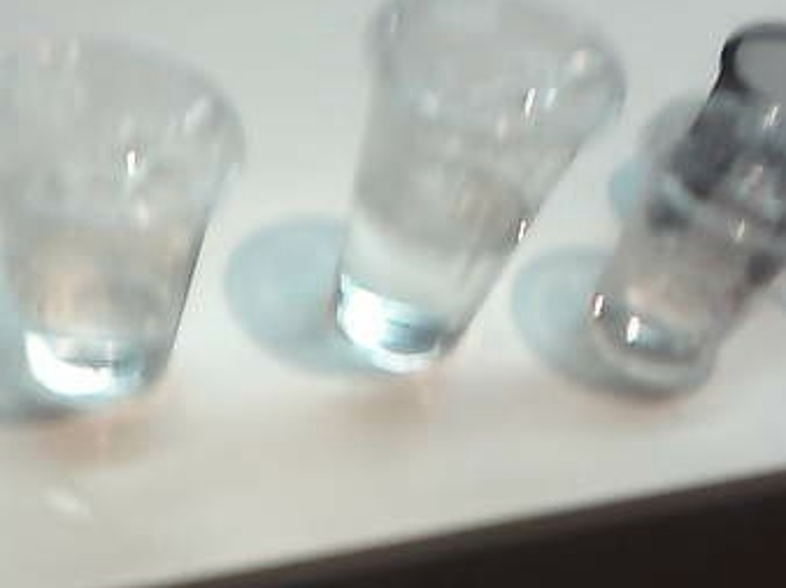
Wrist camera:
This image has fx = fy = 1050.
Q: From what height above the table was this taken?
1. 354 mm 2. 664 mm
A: 1
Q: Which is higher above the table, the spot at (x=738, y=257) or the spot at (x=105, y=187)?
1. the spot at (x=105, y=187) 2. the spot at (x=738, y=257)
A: 1
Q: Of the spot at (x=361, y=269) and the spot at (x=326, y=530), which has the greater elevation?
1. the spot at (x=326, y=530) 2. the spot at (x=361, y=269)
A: 2
